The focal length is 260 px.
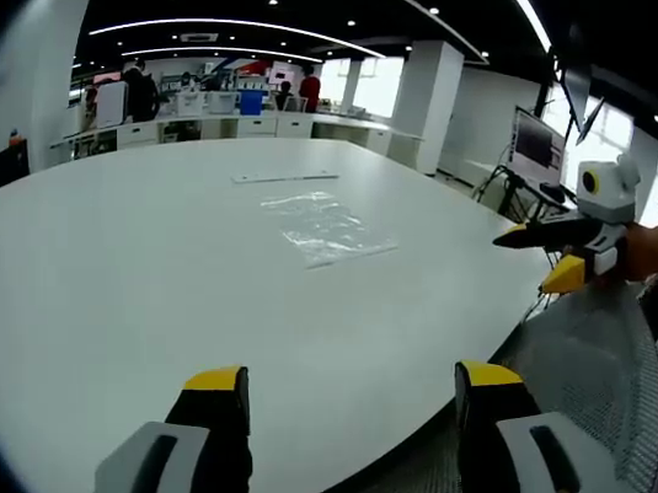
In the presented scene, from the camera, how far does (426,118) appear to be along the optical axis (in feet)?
11.96

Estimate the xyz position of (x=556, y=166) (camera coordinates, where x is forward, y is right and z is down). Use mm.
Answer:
(728, 924, -335)

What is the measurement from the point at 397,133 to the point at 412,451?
11.800 feet

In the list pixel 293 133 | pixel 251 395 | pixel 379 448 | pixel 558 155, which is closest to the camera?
pixel 379 448

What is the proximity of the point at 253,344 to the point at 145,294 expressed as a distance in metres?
0.15

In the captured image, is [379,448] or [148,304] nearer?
[379,448]

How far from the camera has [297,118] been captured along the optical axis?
2432 mm

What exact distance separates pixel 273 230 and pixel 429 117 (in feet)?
13.84

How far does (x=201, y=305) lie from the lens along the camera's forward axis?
0.25m

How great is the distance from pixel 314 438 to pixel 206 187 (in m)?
0.53

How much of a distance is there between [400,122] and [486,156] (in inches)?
68.47

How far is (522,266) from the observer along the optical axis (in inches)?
17.52

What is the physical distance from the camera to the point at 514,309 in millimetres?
319

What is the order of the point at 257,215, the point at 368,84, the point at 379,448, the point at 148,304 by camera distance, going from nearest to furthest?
the point at 379,448 < the point at 148,304 < the point at 257,215 < the point at 368,84

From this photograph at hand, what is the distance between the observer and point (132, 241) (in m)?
0.32

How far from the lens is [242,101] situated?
2180 mm

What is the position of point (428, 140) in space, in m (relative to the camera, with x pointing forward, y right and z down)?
(3.886, 1.637, -1.779)

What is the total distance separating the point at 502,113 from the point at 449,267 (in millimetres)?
4925

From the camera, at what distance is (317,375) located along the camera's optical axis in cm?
20.8

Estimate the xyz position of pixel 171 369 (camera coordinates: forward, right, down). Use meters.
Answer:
(0.180, -0.141, 0.106)

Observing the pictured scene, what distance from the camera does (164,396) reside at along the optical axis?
15.7 centimetres

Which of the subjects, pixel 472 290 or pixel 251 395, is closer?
pixel 251 395
